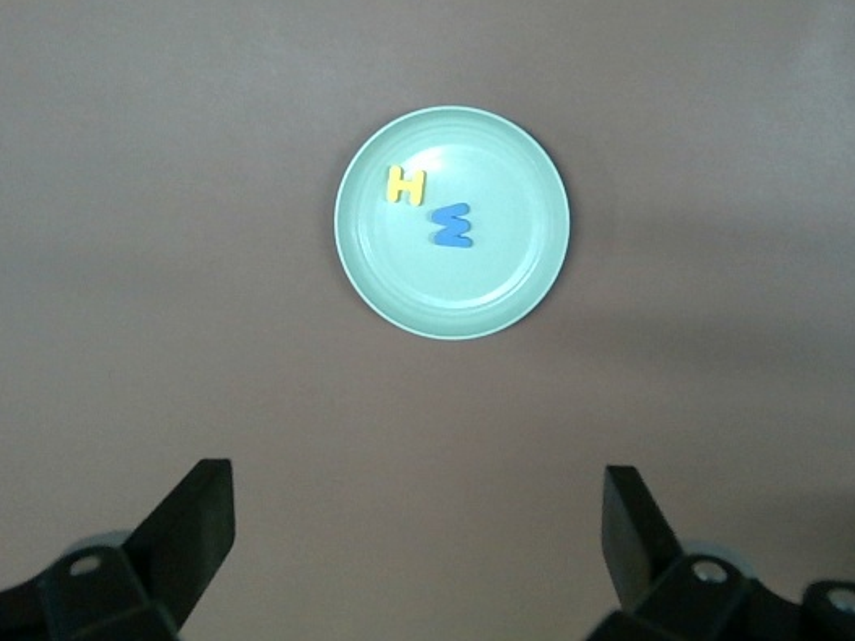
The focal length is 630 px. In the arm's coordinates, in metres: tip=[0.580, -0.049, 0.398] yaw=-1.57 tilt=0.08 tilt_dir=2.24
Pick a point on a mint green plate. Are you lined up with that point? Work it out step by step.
Mint green plate: at (503, 284)
Going straight down, the gripper lands at: (474, 267)
Gap right in the image ≈ 0.025 m
Gap up in the image ≈ -0.015 m
Image right, in the arm's axes = (cos(yaw), sin(yaw)) = (cos(-1.57), sin(-1.57)) = (0.001, -1.000)
Image up, in the arm's axes = (-sin(yaw), cos(yaw)) = (1.000, 0.001)
Move = gap right × image right + gap up × image up = 0.025 × (0.001, -1.000) + (-0.015) × (1.000, 0.001) = (-0.015, -0.025) m
New position = tip + move = (0.580, -0.049) + (-0.015, -0.025) = (0.565, -0.074) m
Distance to move = √((-0.015)² + (-0.025)²) = 0.029 m
Lined up (within 0.02 m)? 0.029 ≥ 0.02, so no
